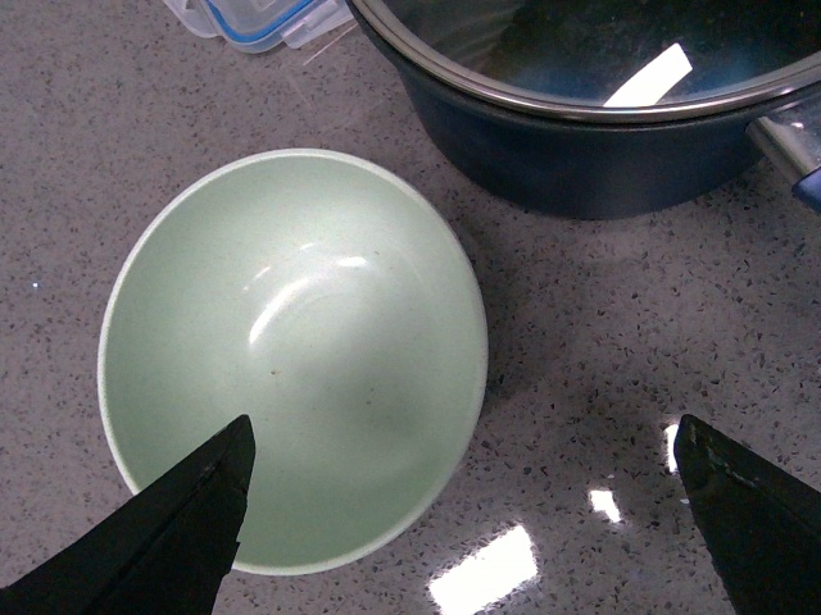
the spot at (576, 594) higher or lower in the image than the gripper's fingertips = lower
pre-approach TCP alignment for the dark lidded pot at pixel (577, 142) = 0.034 metres right, then 0.043 metres up
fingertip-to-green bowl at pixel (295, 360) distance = 0.122 metres
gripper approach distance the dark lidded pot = 0.056 metres
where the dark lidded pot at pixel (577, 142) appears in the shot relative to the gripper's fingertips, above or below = above
